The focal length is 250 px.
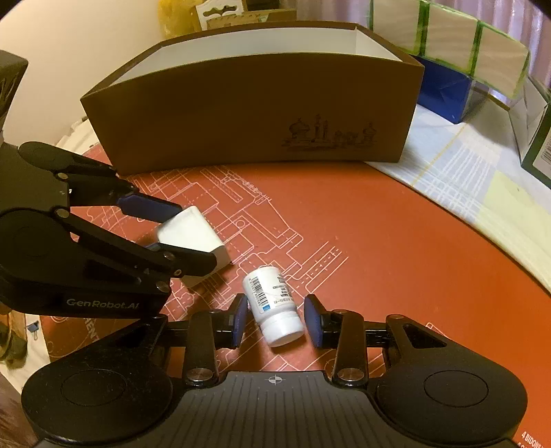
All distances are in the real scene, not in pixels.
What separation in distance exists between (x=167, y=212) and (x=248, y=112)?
4.57 inches

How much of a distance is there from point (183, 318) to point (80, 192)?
11.4 centimetres

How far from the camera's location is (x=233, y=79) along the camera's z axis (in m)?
0.188

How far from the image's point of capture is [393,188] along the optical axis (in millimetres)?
237

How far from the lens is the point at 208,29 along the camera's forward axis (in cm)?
99.8

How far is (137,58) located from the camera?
0.886 feet

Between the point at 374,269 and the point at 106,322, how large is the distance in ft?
0.730

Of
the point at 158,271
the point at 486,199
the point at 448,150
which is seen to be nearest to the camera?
the point at 158,271

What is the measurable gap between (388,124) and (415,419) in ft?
0.811

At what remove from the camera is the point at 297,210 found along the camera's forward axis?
0.745 ft

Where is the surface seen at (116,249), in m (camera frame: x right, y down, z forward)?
(-0.075, 0.005, 0.105)

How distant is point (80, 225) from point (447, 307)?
243mm

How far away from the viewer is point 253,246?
208 mm

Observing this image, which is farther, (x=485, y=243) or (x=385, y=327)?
(x=485, y=243)

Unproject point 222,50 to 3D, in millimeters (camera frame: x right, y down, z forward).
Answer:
(-89, -320, 346)

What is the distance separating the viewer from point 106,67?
1.026m

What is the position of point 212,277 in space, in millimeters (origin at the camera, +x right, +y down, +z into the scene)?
(-48, 30, 194)

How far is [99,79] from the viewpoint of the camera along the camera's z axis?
104.8 centimetres

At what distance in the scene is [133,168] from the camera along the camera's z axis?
0.270 meters

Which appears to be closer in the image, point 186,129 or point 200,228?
point 200,228

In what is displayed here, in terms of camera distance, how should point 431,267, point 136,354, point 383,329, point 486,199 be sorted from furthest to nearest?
point 486,199 > point 431,267 > point 383,329 > point 136,354

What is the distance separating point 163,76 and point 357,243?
224 millimetres

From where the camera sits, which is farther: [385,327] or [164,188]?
[164,188]
